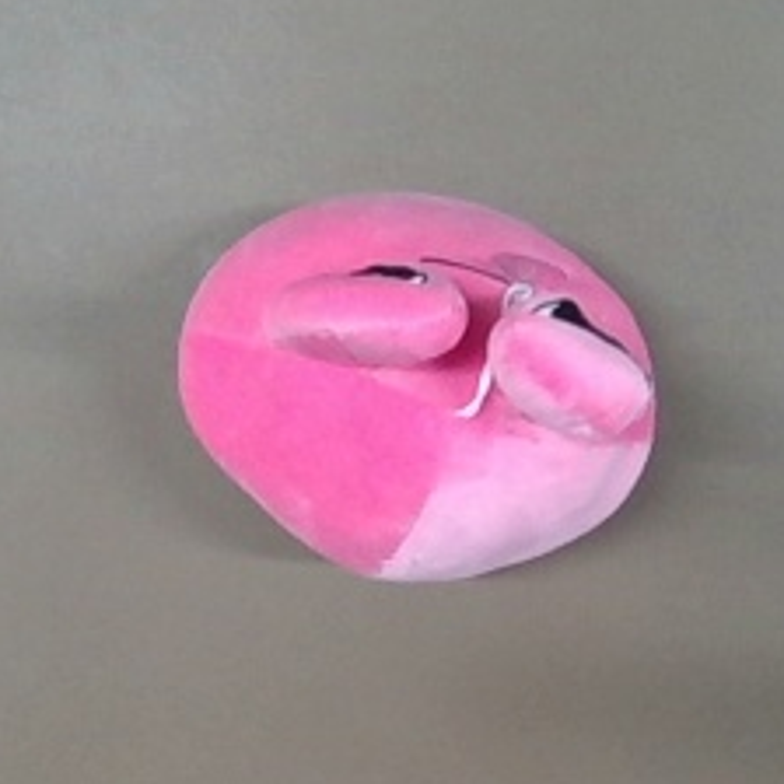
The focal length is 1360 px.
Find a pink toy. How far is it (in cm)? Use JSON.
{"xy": [418, 379], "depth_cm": 45.0}
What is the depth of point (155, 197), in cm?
59.5
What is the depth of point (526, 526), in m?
0.499
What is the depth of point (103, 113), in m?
0.590
